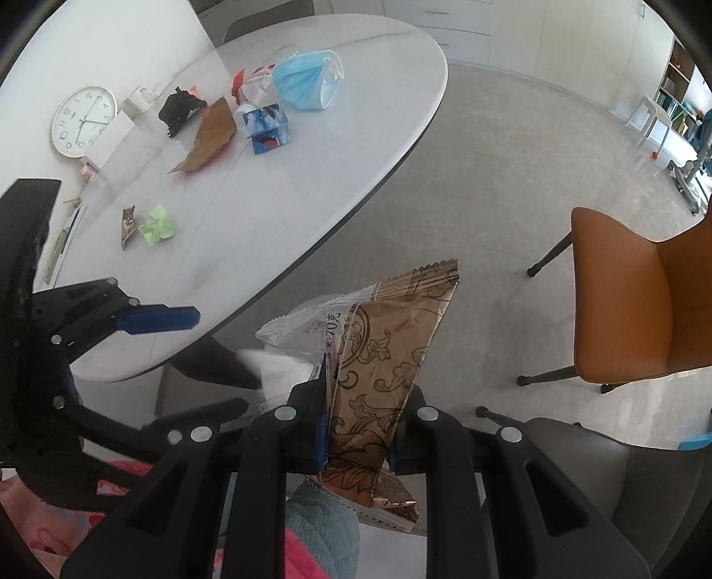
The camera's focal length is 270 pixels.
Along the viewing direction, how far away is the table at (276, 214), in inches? Roughly 10.0in.
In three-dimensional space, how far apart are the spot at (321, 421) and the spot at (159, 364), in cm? Roughly 25.6cm.
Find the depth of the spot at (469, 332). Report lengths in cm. Roughly 89.2cm.
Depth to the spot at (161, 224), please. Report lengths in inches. Roughly 10.6in.
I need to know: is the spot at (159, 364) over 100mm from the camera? Yes.
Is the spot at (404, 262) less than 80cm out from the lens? No.
